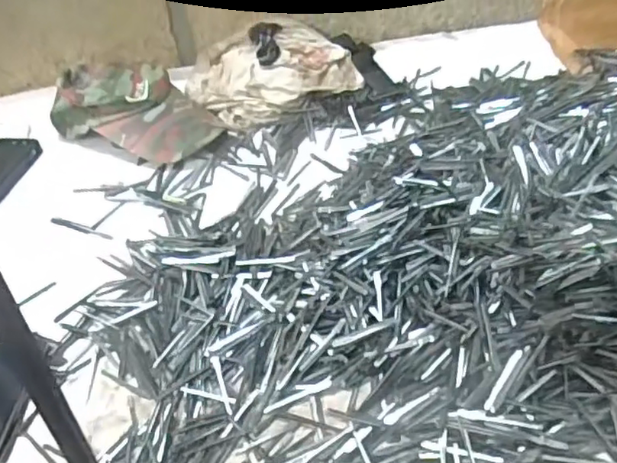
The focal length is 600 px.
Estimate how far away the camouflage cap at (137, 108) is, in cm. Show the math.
Edges: (56, 81), (224, 130)
Real span ≈ 28.0 cm
Apparent span = sqrt((224 - 56)^2 + (130 - 81)^2) = 175 px
Distance = focal length * real span / apparent span = 600 * 28.0 / 175 = 96.0 cm
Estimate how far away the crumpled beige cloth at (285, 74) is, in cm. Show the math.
Edges: (193, 102), (341, 45)
Real span ≈ 27.5 cm
Apparent span = sqrt((341 - 193)^2 + (102 - 45)^2) = 159 px
Distance = focal length * real span / apparent span = 600 * 27.5 / 159 = 103.8 cm
